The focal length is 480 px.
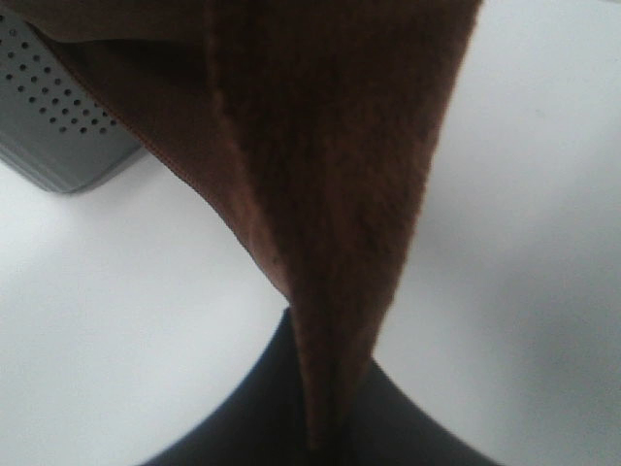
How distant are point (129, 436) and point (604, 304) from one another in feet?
0.802

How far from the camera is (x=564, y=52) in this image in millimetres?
296

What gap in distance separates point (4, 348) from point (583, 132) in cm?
36.0

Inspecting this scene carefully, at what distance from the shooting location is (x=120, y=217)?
1.050ft

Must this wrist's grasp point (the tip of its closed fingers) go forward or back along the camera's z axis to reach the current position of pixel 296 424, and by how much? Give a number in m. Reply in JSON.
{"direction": "back", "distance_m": 0.050}

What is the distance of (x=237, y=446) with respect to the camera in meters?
0.064

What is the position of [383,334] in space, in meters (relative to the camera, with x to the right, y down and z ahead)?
(0.037, 0.060, 0.246)

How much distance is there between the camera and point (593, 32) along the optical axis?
298 millimetres

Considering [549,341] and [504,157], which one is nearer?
[549,341]

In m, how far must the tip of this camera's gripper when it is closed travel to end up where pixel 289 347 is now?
0.028

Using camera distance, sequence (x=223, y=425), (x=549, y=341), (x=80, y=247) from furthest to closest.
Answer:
(x=80, y=247) > (x=549, y=341) > (x=223, y=425)

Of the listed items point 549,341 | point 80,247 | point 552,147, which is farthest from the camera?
point 80,247

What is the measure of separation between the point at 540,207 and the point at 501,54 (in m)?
0.108

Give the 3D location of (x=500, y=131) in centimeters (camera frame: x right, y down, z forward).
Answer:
(10.9, -4.9, 28.2)

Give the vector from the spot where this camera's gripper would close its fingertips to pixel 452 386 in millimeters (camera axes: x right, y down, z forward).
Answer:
(66, 48, 108)

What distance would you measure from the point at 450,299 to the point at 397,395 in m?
0.177

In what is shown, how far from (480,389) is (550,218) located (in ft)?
0.311

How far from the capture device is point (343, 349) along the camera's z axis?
0.306ft

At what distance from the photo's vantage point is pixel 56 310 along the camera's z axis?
30.1 cm

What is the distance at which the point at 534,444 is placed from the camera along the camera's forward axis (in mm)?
211

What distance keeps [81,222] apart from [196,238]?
0.291ft

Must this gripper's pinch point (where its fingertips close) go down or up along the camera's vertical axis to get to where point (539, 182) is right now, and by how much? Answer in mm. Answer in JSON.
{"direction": "up", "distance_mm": 50}

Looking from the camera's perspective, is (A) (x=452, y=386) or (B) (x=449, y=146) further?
(B) (x=449, y=146)

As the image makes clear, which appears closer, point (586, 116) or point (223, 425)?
point (223, 425)

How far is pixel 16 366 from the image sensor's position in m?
0.290

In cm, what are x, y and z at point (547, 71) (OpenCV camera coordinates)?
(14.2, -8.7, 29.3)

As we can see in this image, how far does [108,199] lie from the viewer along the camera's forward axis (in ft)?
1.083
